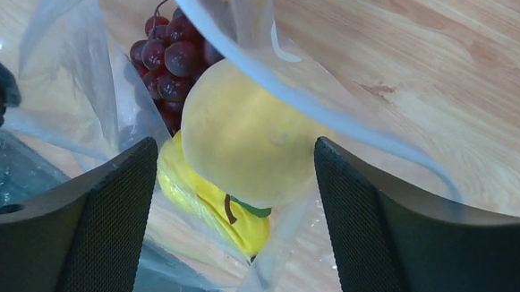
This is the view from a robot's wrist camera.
Q: How big is the sideways gap from the hand to the bag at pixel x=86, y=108, and which way?
A. 13.5 cm left
B. 13.5 cm right
A: A. 13.5 cm left
Q: how far left or right do the fingers have to go to be in line with the small yellow plastic fruit at pixel x=247, y=141
A: 0.5 cm right
